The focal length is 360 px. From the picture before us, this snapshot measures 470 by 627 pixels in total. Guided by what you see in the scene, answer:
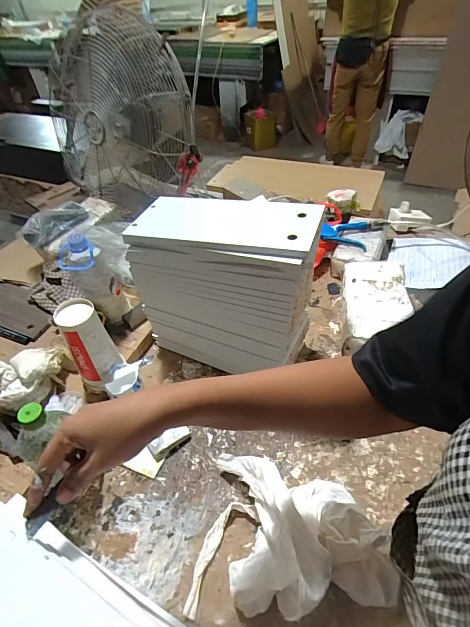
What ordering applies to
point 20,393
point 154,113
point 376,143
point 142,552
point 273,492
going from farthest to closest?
point 376,143, point 154,113, point 20,393, point 142,552, point 273,492

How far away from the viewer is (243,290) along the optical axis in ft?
1.795

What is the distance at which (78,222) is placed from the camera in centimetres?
88.7

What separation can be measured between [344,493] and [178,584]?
25.3 cm

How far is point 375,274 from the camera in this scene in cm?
70.0

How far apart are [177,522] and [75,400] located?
28.3 centimetres

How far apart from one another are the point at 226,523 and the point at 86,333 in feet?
1.162

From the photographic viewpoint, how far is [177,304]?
0.639 meters

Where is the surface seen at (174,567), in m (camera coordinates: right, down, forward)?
(-0.083, 0.348, 0.488)

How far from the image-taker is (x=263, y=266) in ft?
1.638

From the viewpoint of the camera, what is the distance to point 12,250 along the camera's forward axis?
0.906 metres

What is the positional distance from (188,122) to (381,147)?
210.2cm

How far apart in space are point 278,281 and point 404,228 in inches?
22.43

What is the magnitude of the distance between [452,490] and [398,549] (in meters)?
0.204

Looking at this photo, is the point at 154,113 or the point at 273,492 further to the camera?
the point at 154,113

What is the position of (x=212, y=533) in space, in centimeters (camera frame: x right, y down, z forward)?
(-3.2, 31.3, 50.7)

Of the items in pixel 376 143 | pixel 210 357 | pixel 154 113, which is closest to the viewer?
pixel 210 357

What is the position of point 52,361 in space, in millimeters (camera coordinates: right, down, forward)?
(-325, 85, 634)

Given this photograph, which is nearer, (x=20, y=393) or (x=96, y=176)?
(x=20, y=393)

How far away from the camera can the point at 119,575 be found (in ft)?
1.599

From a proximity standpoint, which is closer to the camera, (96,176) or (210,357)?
(210,357)

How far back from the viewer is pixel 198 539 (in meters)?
0.510

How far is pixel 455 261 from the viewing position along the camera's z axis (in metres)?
0.814
